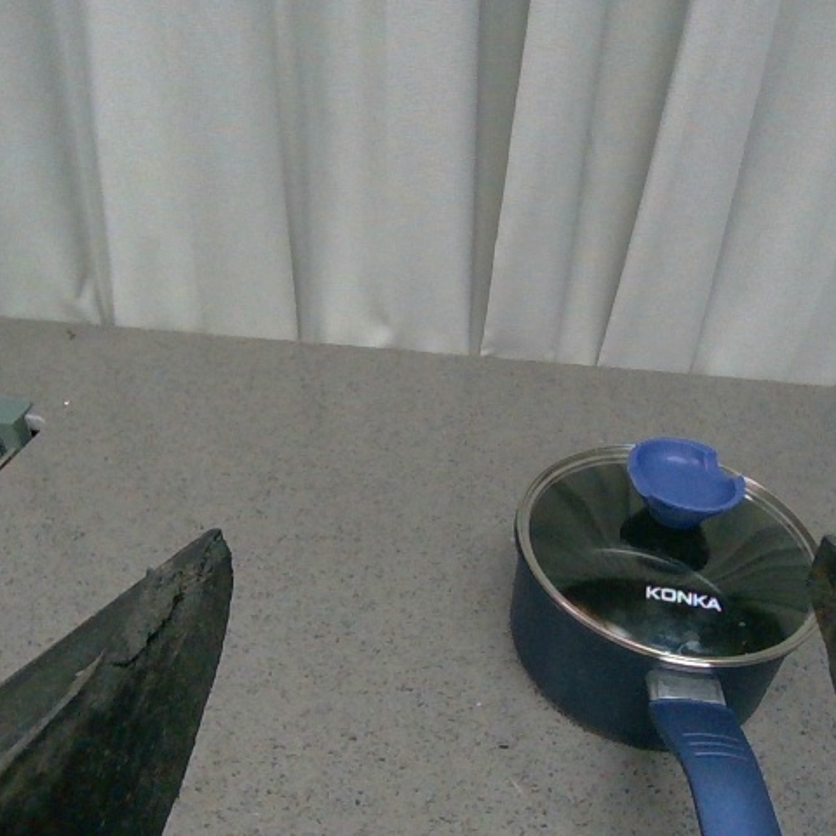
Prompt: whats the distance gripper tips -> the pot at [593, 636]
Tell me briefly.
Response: From the end effector fingertips to the pot at [593, 636] it is 252 mm.

